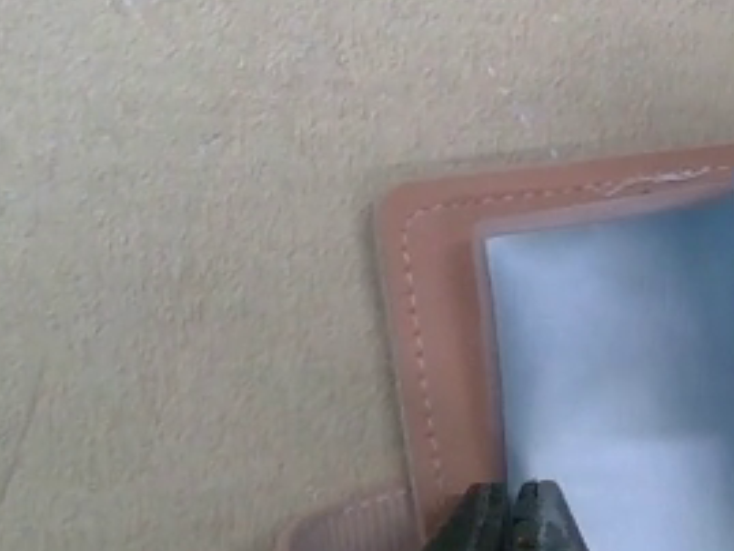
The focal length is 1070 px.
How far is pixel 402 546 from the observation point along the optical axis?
0.155 meters

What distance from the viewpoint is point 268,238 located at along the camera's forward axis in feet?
0.494

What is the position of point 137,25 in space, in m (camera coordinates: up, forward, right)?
(0.032, 0.147, -0.029)

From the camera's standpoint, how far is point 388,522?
0.155 metres

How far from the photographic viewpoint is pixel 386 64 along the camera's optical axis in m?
0.151

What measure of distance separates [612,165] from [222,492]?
73 mm

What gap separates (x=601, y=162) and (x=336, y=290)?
4.3 cm

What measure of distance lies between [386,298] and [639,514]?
0.048 metres

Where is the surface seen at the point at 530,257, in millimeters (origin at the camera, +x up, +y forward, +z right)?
(2, 149, 23)

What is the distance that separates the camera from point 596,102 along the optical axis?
15.5 centimetres

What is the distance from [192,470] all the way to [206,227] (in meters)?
0.033

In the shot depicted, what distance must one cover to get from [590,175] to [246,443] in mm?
62

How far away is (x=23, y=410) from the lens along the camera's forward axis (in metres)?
0.148

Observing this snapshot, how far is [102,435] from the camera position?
149mm

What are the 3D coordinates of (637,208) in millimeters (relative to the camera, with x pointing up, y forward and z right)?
(10, 150, 39)

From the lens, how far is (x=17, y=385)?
14.8cm

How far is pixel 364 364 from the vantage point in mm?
153

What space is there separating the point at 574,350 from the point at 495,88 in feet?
0.129
